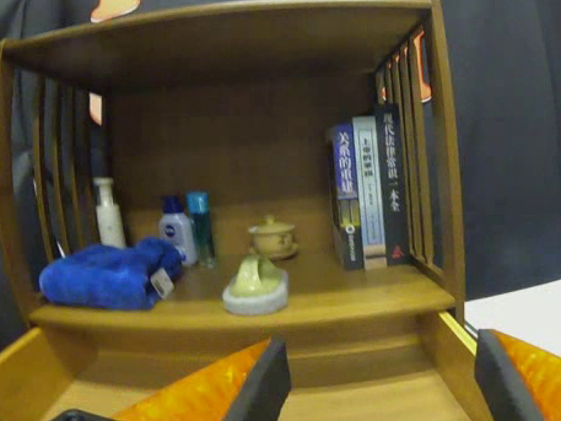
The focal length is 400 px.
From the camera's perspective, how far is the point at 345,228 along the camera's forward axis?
1.963ft

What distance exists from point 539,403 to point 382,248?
52.5 centimetres

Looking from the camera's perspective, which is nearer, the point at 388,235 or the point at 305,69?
the point at 388,235

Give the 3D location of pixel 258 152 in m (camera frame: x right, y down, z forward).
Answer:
(-0.046, -0.128, 0.782)

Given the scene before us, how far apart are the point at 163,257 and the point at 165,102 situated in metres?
0.38

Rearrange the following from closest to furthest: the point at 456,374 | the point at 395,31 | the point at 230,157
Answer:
the point at 456,374 → the point at 395,31 → the point at 230,157

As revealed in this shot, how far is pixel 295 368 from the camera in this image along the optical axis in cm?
51.1

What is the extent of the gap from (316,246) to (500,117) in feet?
2.56

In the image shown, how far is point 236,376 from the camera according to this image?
0.412 ft

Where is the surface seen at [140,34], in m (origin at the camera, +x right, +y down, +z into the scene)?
(-0.192, -0.245, 0.446)

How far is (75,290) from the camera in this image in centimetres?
47.4

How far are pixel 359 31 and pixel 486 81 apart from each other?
0.81 metres

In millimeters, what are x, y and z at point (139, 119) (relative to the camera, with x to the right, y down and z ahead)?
(-302, -205, 783)

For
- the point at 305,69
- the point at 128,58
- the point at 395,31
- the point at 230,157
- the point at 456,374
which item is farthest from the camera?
the point at 230,157

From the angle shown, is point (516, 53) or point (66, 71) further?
point (516, 53)

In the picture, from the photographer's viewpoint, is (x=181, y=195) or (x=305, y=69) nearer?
(x=305, y=69)

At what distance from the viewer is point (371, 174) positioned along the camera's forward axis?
0.58 metres

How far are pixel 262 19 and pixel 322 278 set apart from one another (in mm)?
413

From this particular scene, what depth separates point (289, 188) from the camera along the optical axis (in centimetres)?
78.7

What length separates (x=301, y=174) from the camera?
0.78 metres

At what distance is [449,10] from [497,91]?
0.35m

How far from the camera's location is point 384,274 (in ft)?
1.83

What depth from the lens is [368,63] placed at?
66.0 centimetres
